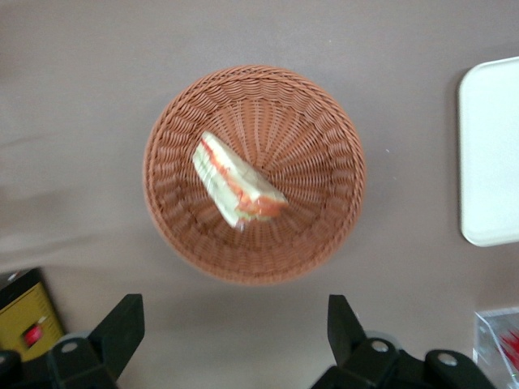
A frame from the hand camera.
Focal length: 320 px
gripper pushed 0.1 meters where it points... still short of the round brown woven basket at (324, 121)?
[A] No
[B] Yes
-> B
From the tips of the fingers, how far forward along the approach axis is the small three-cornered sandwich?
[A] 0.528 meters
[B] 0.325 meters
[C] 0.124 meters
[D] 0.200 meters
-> D
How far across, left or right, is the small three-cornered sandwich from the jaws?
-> 0.015 meters to the left
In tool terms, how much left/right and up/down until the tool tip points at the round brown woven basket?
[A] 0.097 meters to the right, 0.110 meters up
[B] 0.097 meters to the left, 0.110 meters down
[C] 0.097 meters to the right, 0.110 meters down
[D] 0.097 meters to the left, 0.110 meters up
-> A
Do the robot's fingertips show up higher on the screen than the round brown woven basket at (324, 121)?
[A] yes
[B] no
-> B
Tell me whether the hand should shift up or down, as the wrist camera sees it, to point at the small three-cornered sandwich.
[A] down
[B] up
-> B
